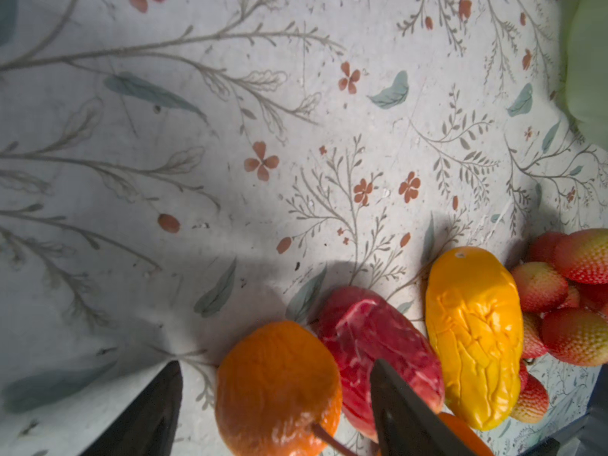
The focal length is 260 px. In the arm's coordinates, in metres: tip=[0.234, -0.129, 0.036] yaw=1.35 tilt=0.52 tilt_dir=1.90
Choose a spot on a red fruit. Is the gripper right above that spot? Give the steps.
Red fruit: at (577, 323)
Spot straight below the gripper: (273, 375)
Gap right in the picture ≈ 0.229 m
Gap up in the picture ≈ -0.030 m (as if seen from straight overhead; perspective puts the point's pixel above the landing spot)
Picture right, in the arm's axes = (cos(yaw), sin(yaw)) = (cos(1.35), sin(1.35)) = (0.219, 0.976)
Picture up, in the arm's axes = (-sin(yaw), cos(yaw)) = (-0.976, 0.219)
Move = gap right · picture right + gap up · picture up = 0.229 · (0.219, 0.976) + (-0.030) · (-0.976, 0.219) = (0.079, 0.217) m
Goal = tip + move = (0.234, -0.129) + (0.079, 0.217) = (0.313, 0.088) m
Length of the move = √(0.079² + 0.217²) = 0.231 m
Lined up (within 0.02 m)? 0.231 ≥ 0.02, so no
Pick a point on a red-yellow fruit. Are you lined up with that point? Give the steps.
Red-yellow fruit: at (542, 285)
Spot straight below the gripper: (273, 375)
Gap right in the picture ≈ 0.229 m
Gap up in the picture ≈ -0.011 m (as if seen from straight overhead; perspective puts the point's pixel above the landing spot)
Picture right, in the arm's axes = (cos(yaw), sin(yaw)) = (cos(1.35), sin(1.35)) = (0.219, 0.976)
Picture up, in the arm's axes = (-sin(yaw), cos(yaw)) = (-0.976, 0.219)
Move = gap right · picture right + gap up · picture up = 0.229 · (0.219, 0.976) + (-0.011) · (-0.976, 0.219) = (0.061, 0.221) m
Goal = tip + move = (0.234, -0.129) + (0.061, 0.221) = (0.295, 0.092) m
Length of the move = √(0.061² + 0.221²) = 0.229 m
Lined up (within 0.02 m)? 0.229 ≥ 0.02, so no
